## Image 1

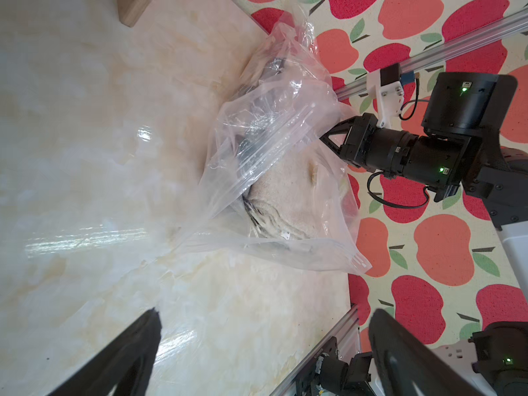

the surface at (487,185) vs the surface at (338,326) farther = the surface at (338,326)
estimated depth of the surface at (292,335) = 48 cm
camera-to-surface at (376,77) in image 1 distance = 29 cm
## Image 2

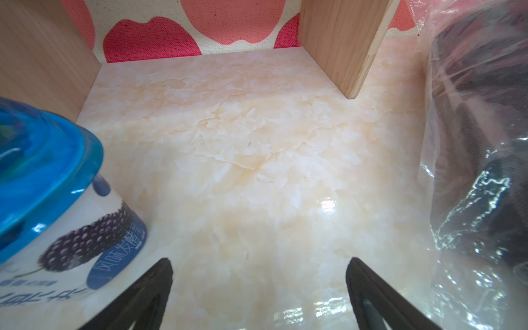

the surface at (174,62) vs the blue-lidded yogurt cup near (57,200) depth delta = 24 cm
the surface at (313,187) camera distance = 18 cm
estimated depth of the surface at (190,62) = 32 cm
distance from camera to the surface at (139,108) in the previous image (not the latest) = 28 cm
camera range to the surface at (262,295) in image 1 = 42 cm
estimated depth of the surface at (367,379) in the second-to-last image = 44 cm
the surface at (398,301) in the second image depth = 7 cm
